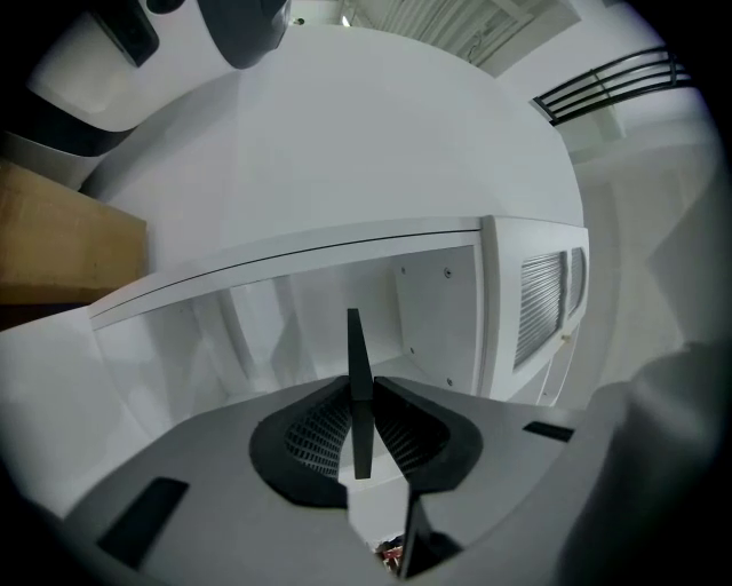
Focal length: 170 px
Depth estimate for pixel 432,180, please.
43.0 cm.
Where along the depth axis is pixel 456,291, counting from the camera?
21.3 cm.
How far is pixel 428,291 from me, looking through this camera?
27.8 cm.
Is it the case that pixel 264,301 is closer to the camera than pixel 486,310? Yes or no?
Yes.
